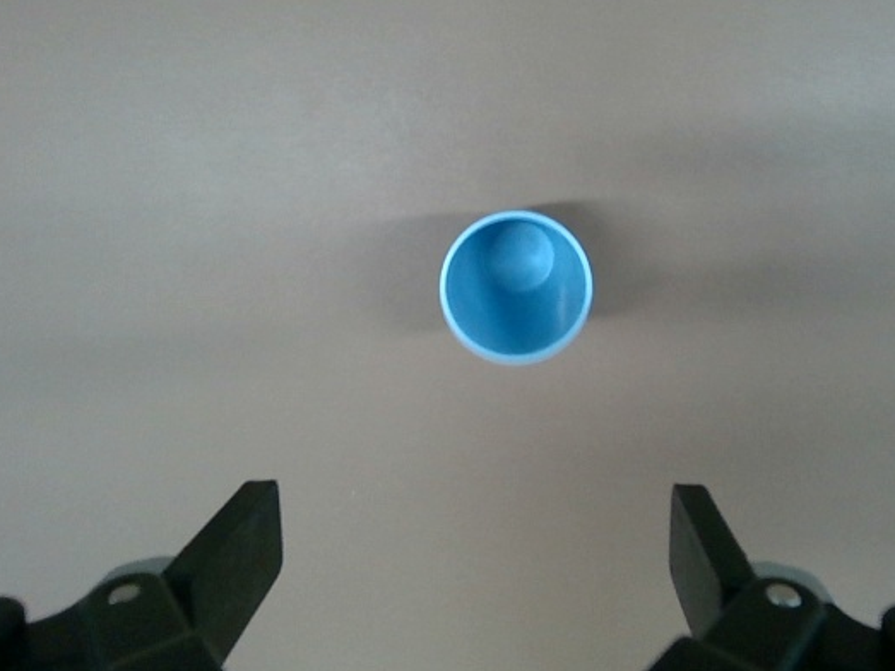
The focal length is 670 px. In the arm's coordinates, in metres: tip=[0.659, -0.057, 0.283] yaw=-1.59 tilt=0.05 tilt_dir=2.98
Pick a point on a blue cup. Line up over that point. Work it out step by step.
Blue cup: at (517, 273)
Going straight down, the gripper lands at: (499, 347)
Gap right in the image ≈ 0.009 m
Gap up in the image ≈ 0.023 m
Image right, in the arm's axes = (cos(yaw), sin(yaw)) = (cos(-1.59), sin(-1.59)) = (-0.019, -1.000)
Image up, in the arm's axes = (-sin(yaw), cos(yaw)) = (1.000, -0.019)
Move = gap right * image right + gap up * image up = 0.009 * (-0.019, -1.000) + 0.023 * (1.000, -0.019) = (0.023, -0.009) m
Target = tip + move = (0.659, -0.057) + (0.023, -0.009) = (0.682, -0.066) m
Length of the move = sqrt(0.023^2 + (-0.009)^2) = 0.025 m
Lined up already (within 0.02 m)? 0.025 >= 0.02, so no
